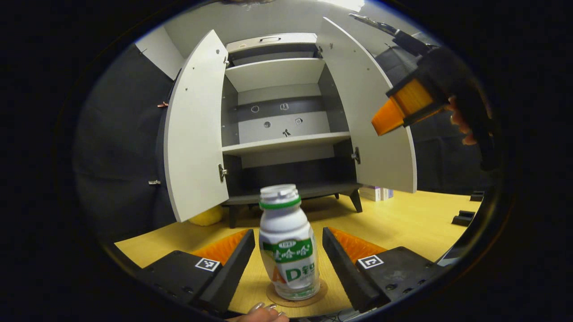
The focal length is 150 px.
distance camera to the cabinet at pixel (282,74) (metres) = 0.608
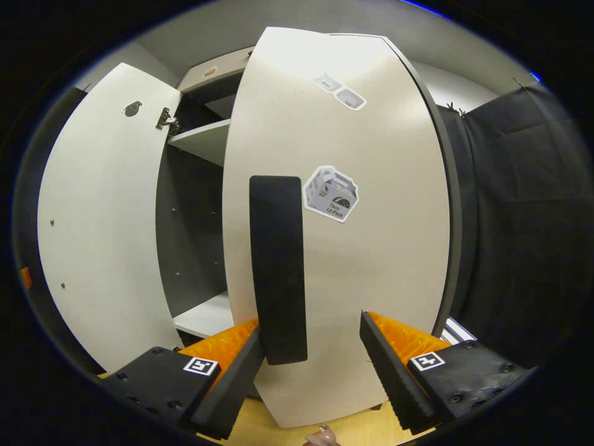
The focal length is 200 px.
distance camera to pixel (349,82) (metres) = 0.189
